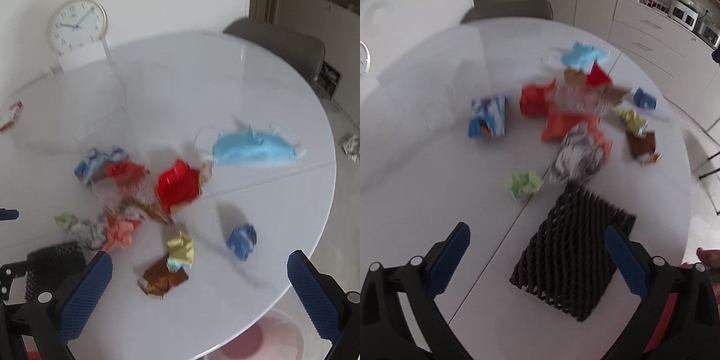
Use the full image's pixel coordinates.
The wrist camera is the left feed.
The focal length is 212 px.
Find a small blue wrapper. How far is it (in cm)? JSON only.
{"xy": [242, 240], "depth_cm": 27.2}
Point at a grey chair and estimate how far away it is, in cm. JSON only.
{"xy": [279, 45], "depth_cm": 64.0}
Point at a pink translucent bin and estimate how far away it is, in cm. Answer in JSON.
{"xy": [255, 355], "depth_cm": 54.5}
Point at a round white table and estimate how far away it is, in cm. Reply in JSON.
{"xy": [234, 81], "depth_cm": 51.0}
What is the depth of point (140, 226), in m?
0.317
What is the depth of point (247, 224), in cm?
29.0
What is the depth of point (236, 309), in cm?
25.4
